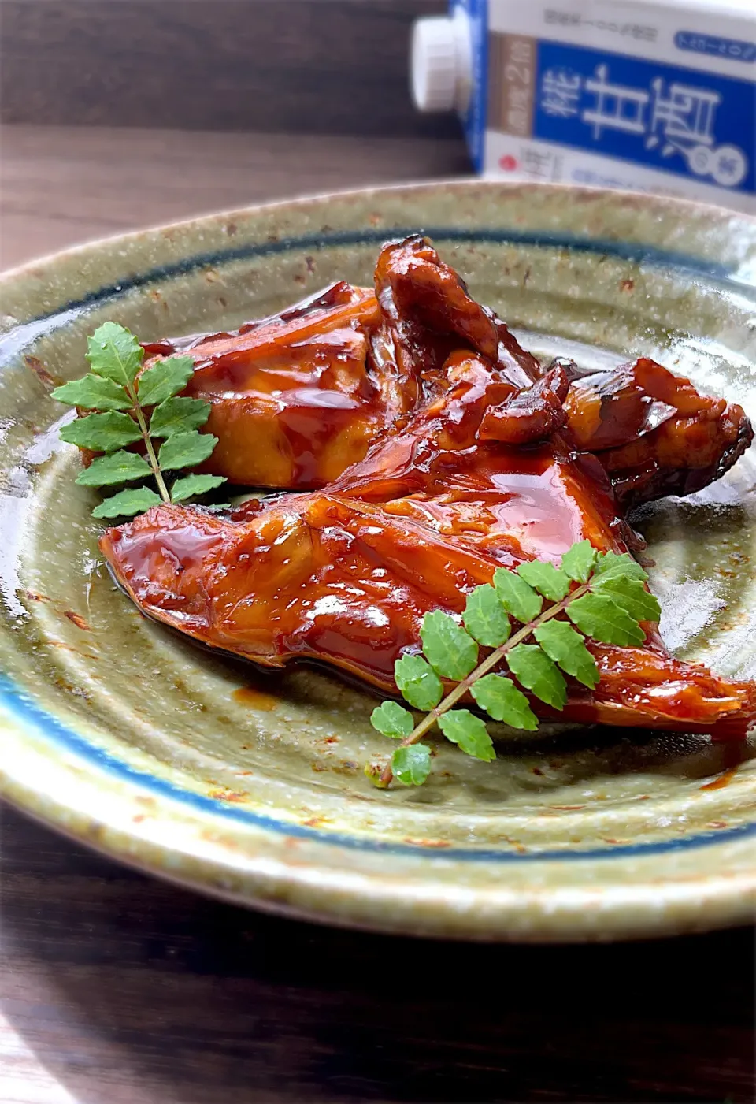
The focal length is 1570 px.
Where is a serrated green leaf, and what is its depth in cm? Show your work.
Pixel: (101, 432)
Edge pixels: (61, 433), (138, 431)
Size in the image = √((138 - 61)² + (433 - 431)²) = 77 px
Actual size ≈ 1.8 cm
Distance = focal length · actual size / size in the image = 1570 · 1.8 / 77 = 36.7 cm
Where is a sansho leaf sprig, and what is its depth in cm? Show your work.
Pixel: (531, 665)
Edge pixels: (365, 766), (637, 563)
Size in the image = √((637 - 365)² + (766 - 563)²) = 339 px
Actual size ≈ 6.7 cm
Distance = focal length · actual size / size in the image = 1570 · 6.7 / 339 = 31.0 cm
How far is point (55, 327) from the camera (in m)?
0.406
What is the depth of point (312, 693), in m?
0.342
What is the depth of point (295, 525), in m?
0.329
